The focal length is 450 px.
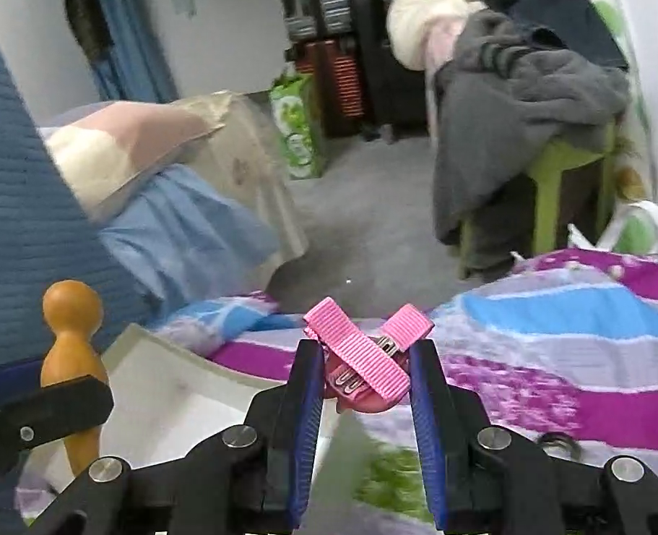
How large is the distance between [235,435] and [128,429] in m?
0.403

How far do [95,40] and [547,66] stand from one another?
1647mm

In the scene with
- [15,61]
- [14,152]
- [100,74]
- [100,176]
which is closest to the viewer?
[14,152]

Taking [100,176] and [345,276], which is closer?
[100,176]

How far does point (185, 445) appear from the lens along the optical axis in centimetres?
41.5

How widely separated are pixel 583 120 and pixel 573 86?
2.29 inches

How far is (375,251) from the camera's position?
124.0 centimetres

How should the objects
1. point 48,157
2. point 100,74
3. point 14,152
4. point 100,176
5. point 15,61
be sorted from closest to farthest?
1. point 14,152
2. point 48,157
3. point 100,176
4. point 15,61
5. point 100,74

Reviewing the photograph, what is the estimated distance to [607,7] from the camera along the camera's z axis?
71.4cm

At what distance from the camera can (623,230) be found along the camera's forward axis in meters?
0.616

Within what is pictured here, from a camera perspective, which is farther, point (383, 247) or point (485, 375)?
point (383, 247)

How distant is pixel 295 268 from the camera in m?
1.261

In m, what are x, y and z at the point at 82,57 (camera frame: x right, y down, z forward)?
(-1.493, -1.204, 2.124)

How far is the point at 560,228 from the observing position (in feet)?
2.463

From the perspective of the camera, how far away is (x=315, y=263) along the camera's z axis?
49.66 inches

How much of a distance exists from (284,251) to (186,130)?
0.469 meters

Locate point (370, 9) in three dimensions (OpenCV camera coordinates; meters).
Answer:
(0.132, -0.881, 1.330)

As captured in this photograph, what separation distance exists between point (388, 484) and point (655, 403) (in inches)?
10.22

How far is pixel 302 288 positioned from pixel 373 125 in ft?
2.825

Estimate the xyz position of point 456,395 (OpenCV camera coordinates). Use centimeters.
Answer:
(2.8, 2.9, 9.4)

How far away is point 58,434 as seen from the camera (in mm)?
121

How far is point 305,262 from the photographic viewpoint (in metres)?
1.270

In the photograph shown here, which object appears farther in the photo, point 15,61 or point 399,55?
point 15,61
